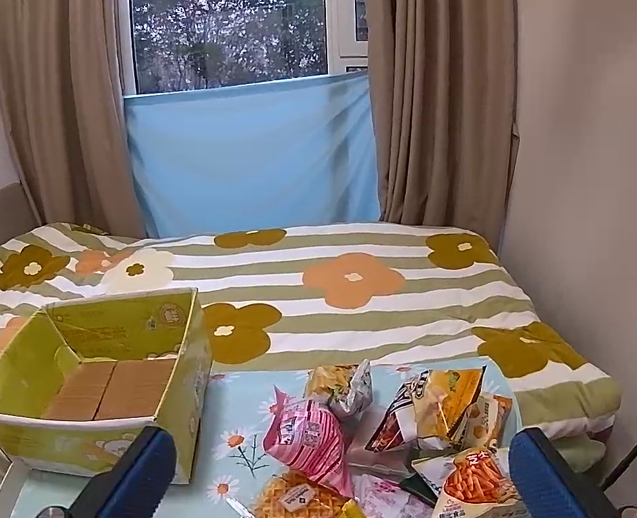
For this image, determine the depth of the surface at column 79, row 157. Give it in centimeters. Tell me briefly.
The surface at column 79, row 157 has a depth from the camera of 160 centimetres.
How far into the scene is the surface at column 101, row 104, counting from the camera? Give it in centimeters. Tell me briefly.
The depth of the surface at column 101, row 104 is 144 centimetres.
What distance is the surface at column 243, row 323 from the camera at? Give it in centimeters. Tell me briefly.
Along the camera's viewing axis, the surface at column 243, row 323 is 101 centimetres out.
